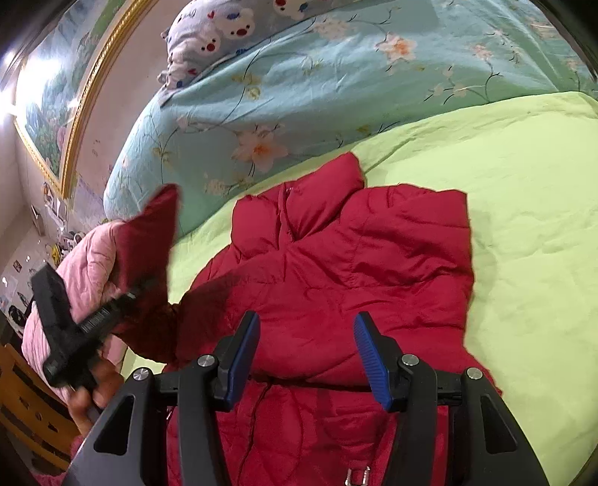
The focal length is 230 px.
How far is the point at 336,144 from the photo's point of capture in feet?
1.273

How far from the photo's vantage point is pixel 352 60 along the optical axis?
281 millimetres

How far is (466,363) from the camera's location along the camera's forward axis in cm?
10.6

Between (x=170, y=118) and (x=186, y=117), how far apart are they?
44 mm

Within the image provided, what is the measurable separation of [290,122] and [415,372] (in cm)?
39.7

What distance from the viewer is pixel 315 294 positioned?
23.3 cm

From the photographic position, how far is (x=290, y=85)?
0.323 metres

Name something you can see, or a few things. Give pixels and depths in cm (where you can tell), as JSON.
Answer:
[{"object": "red jacket", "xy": [356, 269], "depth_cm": 21.9}, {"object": "floral duvet", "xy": [337, 92], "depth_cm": 31.5}, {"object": "pink quilt", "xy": [85, 269]}, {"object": "green sheet", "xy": [525, 224]}]

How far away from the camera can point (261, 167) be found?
0.445 metres

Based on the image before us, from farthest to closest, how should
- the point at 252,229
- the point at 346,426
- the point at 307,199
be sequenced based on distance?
the point at 252,229 > the point at 307,199 > the point at 346,426

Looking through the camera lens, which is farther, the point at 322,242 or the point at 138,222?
the point at 322,242

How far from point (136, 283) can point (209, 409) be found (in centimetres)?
21.9

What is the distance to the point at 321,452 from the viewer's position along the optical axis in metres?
0.116

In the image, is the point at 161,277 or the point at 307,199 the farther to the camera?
the point at 307,199

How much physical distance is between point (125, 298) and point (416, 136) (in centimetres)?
45.0

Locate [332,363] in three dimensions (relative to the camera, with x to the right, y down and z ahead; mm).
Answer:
(27, 96, 164)

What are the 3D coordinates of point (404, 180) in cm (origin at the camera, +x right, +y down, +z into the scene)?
(14.4, -8.7, 28.4)

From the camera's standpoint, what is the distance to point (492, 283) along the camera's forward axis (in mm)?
152
